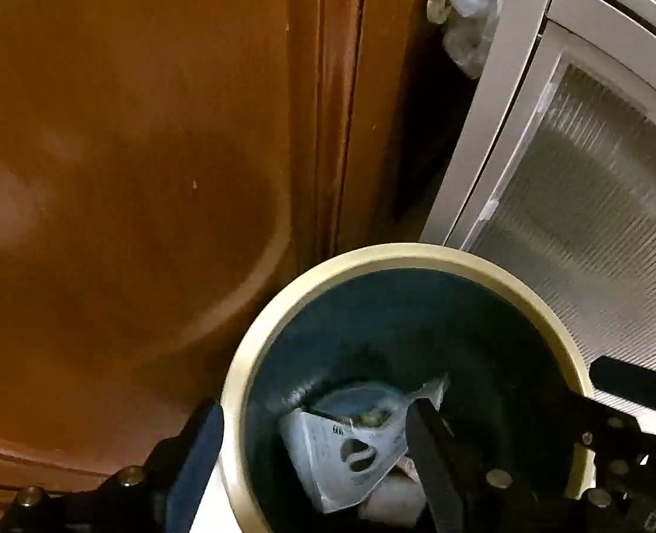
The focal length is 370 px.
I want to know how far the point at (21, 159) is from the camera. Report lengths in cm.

about 7.7 centimetres

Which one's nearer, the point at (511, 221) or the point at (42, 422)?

the point at (42, 422)

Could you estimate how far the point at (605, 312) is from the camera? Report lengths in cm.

about 20.1 centimetres

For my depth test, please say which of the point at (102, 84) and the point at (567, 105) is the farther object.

the point at (567, 105)

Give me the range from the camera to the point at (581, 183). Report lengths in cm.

about 16.3 centimetres

